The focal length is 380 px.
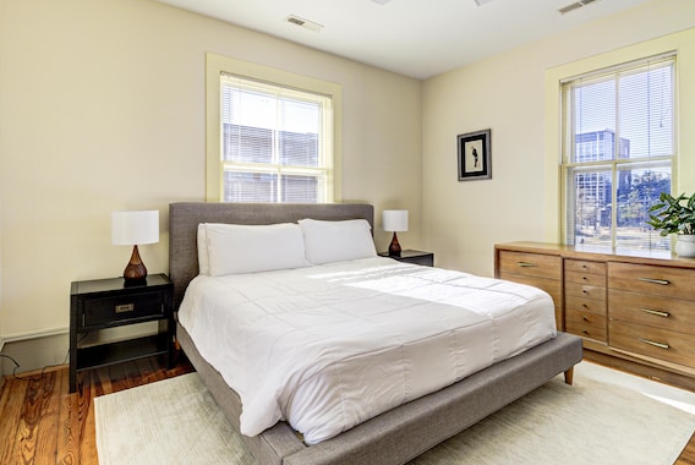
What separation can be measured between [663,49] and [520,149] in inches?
52.9

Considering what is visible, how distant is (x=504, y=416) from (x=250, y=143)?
122 inches

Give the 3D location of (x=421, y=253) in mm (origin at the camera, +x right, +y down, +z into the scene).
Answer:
(871, 254, 4425)

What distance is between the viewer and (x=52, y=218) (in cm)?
276

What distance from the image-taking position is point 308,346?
4.80 feet

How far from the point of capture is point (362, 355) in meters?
1.47

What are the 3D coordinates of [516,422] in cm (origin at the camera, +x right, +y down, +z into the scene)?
(94, 106, 209)

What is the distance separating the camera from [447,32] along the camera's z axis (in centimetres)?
368

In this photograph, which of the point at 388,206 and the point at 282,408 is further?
the point at 388,206

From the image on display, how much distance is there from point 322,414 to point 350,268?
193cm

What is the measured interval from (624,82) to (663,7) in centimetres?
57

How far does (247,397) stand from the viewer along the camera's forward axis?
1588 mm

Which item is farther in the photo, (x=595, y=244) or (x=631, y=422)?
(x=595, y=244)

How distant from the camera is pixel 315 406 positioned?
53.7 inches

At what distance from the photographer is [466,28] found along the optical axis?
361 cm

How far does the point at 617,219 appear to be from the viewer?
11.3 ft

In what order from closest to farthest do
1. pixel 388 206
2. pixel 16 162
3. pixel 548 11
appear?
pixel 16 162 < pixel 548 11 < pixel 388 206

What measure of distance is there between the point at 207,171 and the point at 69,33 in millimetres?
1377

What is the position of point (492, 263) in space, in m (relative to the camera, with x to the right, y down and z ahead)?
(1.66, 0.36, 4.32)

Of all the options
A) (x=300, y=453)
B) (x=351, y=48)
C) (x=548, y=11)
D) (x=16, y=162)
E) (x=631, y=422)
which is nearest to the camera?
(x=300, y=453)

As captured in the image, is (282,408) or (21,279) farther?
(21,279)

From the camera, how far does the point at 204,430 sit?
2017mm

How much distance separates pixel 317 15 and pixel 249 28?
28.4 inches
